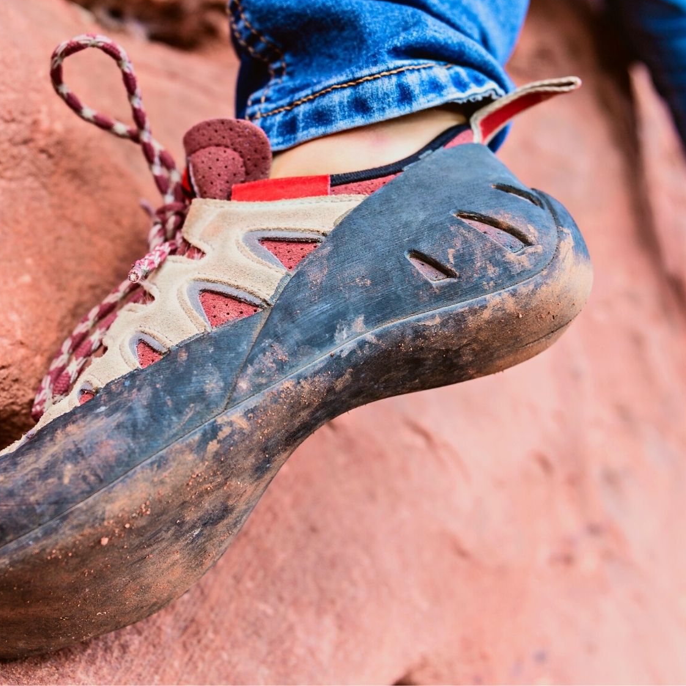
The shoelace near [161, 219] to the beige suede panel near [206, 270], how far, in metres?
0.049 metres.
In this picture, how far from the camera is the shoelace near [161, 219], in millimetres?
376 millimetres.
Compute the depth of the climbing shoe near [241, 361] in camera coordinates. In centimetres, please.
31.7 centimetres.
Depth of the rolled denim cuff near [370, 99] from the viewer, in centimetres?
35.0 centimetres.
